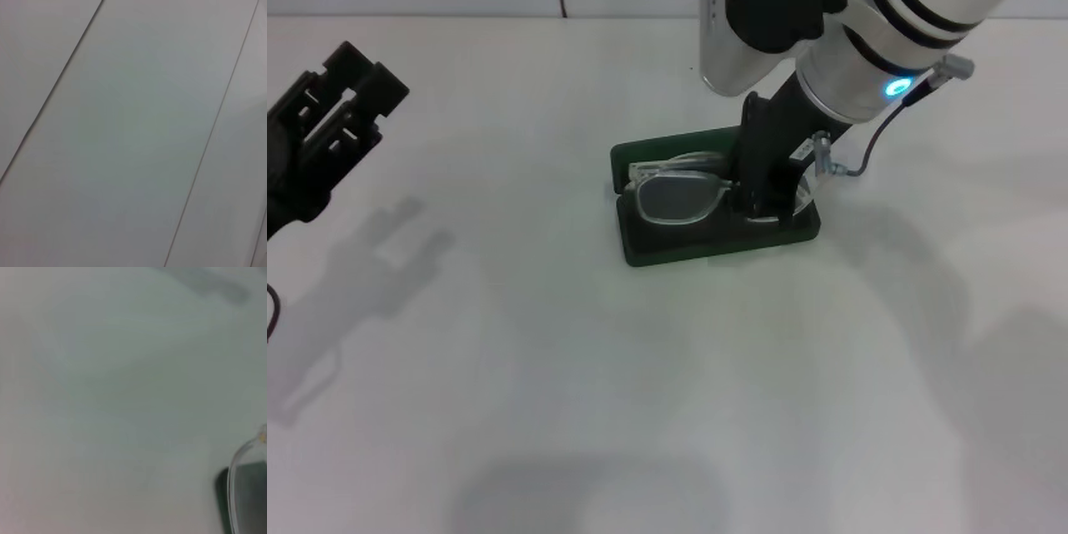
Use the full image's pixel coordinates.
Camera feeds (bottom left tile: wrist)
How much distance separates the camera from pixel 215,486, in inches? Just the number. 11.4
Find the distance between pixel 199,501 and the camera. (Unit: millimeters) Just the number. 286
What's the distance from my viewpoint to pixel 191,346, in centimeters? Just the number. 33.5
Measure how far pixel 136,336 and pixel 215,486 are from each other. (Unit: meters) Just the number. 0.132
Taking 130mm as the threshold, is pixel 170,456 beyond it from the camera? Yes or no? yes
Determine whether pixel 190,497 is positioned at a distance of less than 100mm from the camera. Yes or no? no
